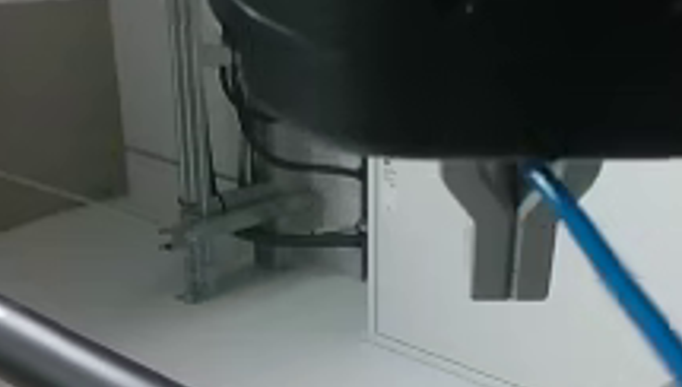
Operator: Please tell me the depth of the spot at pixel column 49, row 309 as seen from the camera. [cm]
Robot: Around 198.4 cm
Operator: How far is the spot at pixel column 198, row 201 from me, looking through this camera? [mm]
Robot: Around 1997 mm
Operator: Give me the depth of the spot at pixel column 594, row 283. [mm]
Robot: Around 1448 mm
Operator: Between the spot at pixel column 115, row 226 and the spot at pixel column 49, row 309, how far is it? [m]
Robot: Around 0.500 m
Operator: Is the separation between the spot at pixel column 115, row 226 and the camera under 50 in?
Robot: Nope
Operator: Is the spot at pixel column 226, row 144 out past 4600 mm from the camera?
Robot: Nope
